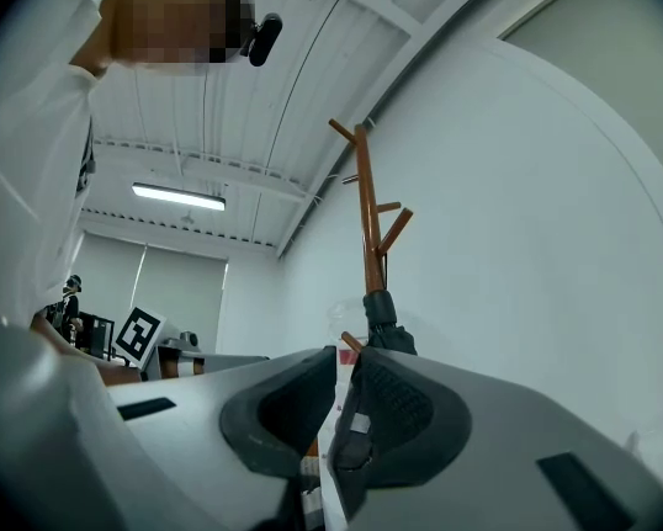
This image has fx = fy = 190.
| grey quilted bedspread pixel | Not in the image |
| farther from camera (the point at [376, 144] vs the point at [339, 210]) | The point at [339, 210] |
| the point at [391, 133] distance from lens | 107 centimeters |
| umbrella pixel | [386, 325] |
